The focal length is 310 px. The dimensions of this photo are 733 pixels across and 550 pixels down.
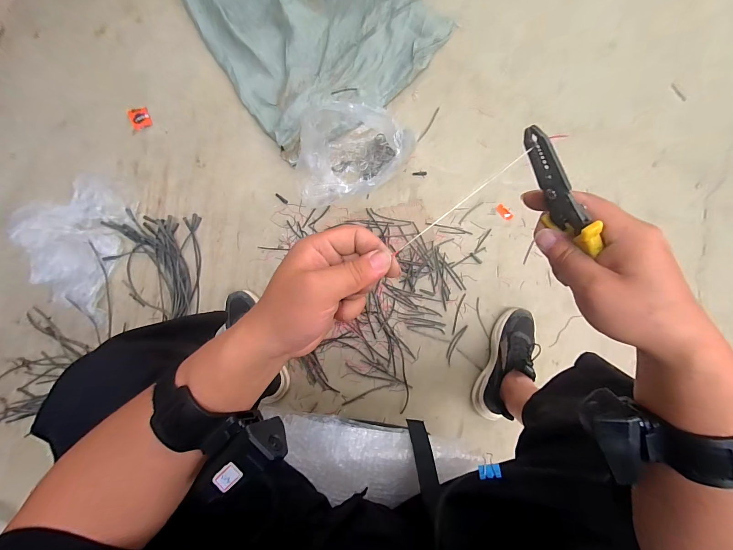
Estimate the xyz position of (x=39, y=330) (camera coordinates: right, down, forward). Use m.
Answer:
(-0.762, 0.131, 0.732)

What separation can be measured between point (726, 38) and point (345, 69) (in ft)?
3.783

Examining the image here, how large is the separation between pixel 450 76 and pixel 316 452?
0.994 m

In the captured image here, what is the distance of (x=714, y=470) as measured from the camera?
20.5 centimetres

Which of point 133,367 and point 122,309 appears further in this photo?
point 122,309

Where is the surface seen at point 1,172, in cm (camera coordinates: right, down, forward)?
(-95.9, -26.8, 82.4)

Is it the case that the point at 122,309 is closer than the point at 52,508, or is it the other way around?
the point at 52,508

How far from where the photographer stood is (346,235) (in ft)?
0.768

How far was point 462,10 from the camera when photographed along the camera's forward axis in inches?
37.36

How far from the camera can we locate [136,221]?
2.592ft

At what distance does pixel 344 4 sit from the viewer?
92.2 cm

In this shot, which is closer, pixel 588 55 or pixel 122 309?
pixel 122 309

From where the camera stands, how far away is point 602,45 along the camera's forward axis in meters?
0.921

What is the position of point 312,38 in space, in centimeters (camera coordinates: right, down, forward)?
(-15.3, -67.6, 89.6)

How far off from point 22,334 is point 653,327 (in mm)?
1159

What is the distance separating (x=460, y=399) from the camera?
764 millimetres

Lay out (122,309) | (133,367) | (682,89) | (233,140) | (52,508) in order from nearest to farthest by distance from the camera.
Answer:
(52,508), (133,367), (122,309), (233,140), (682,89)

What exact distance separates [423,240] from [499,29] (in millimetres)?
681

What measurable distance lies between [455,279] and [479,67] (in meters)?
0.614

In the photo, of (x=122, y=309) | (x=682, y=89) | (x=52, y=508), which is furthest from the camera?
(x=682, y=89)

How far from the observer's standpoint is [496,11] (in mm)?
949

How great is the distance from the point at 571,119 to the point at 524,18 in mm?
346

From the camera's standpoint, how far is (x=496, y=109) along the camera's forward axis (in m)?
0.906
